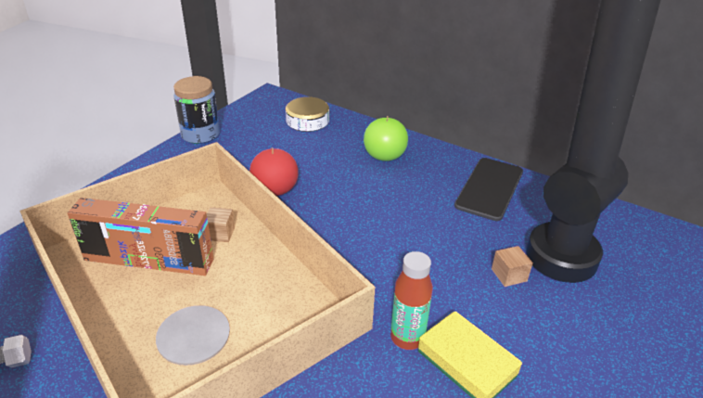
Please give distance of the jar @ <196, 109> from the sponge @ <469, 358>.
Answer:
25.1 in
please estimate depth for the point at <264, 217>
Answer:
33.7 in
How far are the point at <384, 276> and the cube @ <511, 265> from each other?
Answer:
6.7 in
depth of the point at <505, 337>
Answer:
28.1 in
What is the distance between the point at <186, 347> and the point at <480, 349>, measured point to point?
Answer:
13.7 in
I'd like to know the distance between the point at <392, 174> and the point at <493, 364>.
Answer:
16.5 in
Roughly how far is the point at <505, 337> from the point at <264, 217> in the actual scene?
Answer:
15.0 in
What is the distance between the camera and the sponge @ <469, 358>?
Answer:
25.8 in
